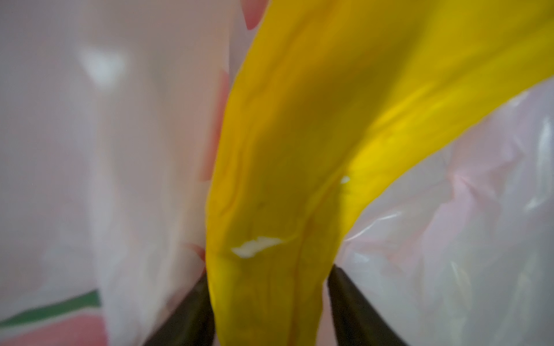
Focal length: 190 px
Prompt: Please tell me the depth of the spot at pixel 96,66 as seen from the camera. Report lengths in cm.
Response: 9.1

Prompt: i need the depth for the spot at pixel 196,313
Report lengths in cm.
Response: 6.2

Prompt: What is the depth value of the spot at pixel 69,220? Report lengths in cm.
Response: 8.7

Prompt: How far into the scene is the spot at pixel 82,200, counting from the camera? Report lengths in cm.
Response: 8.9

Prompt: If I'm looking through this camera, how far away is the spot at pixel 356,300? Report lengths in cm.
Response: 6.7

